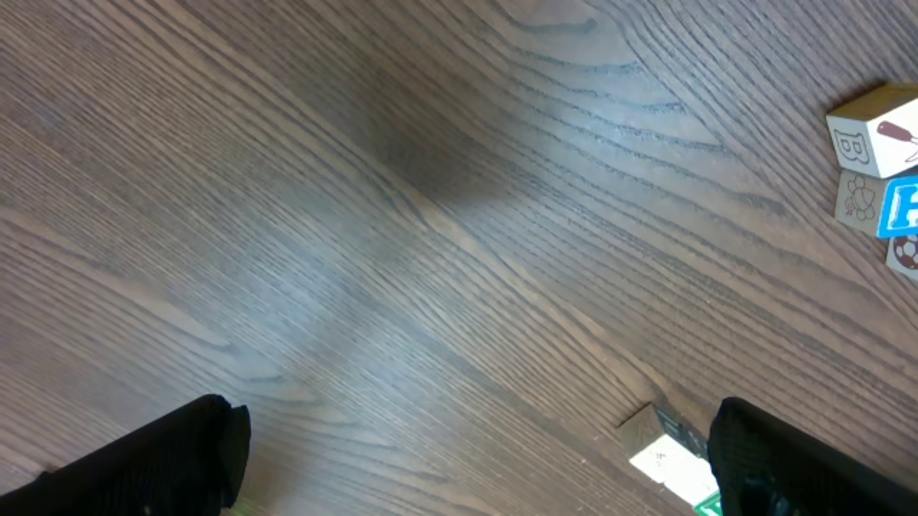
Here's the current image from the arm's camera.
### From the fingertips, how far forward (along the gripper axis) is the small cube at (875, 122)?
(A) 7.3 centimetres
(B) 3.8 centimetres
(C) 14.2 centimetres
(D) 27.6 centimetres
(C)

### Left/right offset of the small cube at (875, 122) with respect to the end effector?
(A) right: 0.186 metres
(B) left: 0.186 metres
(A)

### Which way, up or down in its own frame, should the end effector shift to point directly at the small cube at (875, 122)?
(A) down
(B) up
(B)

